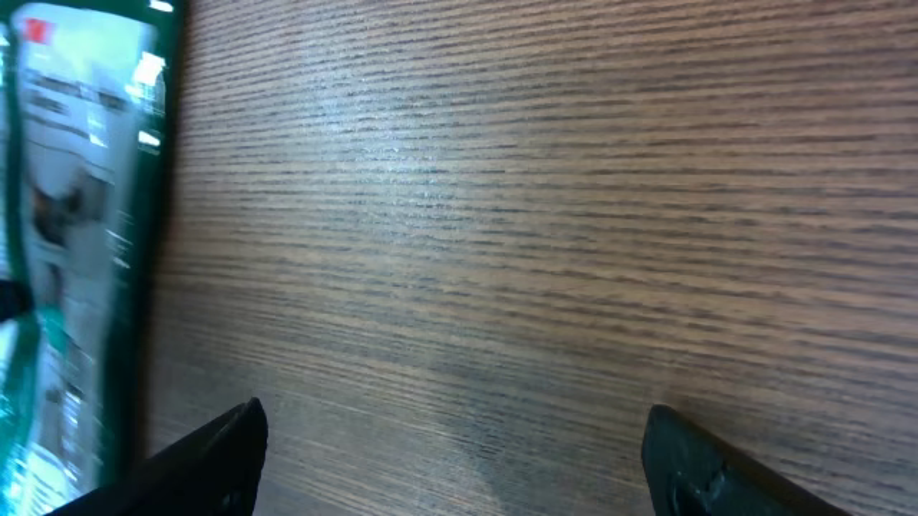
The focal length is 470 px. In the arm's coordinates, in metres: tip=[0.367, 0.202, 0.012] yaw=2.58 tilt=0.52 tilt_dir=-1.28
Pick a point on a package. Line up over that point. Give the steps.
Package: pixel (88, 50)
Where the gripper would land: (492, 387)
Gap right in the image ≈ -0.158 m
Gap up in the image ≈ 0.103 m
Image right, in the arm's axes = (cos(yaw), sin(yaw)) = (cos(2.58), sin(2.58)) = (-0.846, 0.533)
Image up, in the arm's axes = (-sin(yaw), cos(yaw)) = (-0.533, -0.846)
Move = gap right × image right + gap up × image up = -0.158 × (-0.846, 0.533) + 0.103 × (-0.533, -0.846) = (0.079, -0.171) m
Target = tip + move = (0.367, 0.202) + (0.079, -0.171) = (0.446, 0.031) m
Distance to move = √(0.079² + (-0.171)²) = 0.188 m
Lined up to begin with (within 0.02 m)? 0.188 ≥ 0.02, so no
